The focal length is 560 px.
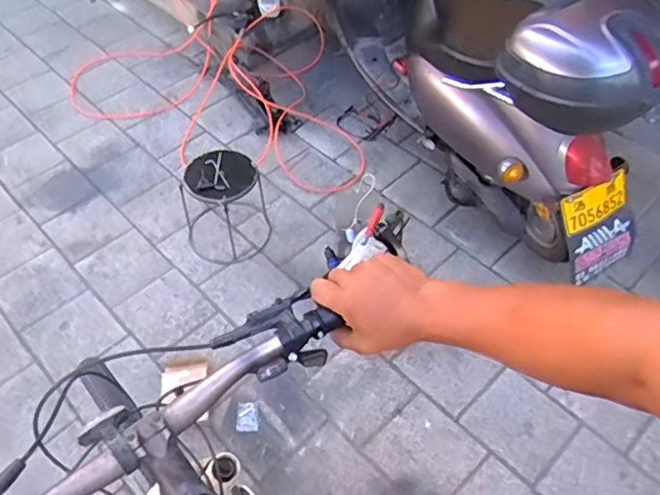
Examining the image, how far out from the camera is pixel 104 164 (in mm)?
2171

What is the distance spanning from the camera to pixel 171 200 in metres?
2.05

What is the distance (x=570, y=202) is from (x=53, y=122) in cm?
197.9

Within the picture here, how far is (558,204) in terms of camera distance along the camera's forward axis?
149.5 cm

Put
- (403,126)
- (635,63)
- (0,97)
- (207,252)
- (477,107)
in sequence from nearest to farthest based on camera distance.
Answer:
(635,63) < (477,107) < (207,252) < (403,126) < (0,97)

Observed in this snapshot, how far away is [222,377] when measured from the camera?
0.59 metres

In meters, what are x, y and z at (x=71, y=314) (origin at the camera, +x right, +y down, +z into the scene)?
(-0.805, 0.209, 1.755)

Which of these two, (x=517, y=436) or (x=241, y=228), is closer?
(x=517, y=436)

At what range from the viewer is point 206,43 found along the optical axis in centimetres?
243.7

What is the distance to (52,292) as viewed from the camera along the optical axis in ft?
5.93

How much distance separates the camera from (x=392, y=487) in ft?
4.76

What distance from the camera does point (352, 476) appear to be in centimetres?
146.2

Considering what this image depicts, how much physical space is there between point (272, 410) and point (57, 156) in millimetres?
1358

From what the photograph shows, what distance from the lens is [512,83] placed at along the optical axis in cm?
121.5

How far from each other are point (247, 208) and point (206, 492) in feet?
5.04

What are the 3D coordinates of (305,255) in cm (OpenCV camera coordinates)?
(-8.2, 2.6, 188.1)

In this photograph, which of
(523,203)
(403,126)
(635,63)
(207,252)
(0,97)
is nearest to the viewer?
(635,63)

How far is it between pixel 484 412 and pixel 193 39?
193.6cm

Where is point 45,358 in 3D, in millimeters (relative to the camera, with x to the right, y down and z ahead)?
(-846, 331, 1677)

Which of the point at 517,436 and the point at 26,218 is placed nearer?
the point at 517,436

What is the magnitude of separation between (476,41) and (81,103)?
5.534 feet

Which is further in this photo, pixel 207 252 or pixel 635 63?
pixel 207 252

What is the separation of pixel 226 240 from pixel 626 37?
1.30m
